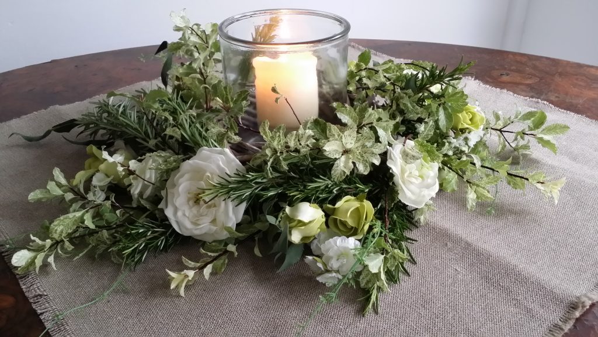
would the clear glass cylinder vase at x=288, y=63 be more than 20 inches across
Nope.
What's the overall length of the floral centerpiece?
About 21.4 inches.
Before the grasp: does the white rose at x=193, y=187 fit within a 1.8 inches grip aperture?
Nope.
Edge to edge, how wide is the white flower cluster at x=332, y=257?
About 2.1 inches.
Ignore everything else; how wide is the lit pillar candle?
About 2.7 inches.
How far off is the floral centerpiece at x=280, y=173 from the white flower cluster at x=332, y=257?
About 4.2 inches.
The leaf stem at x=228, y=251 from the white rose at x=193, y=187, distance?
About 3.0 inches.
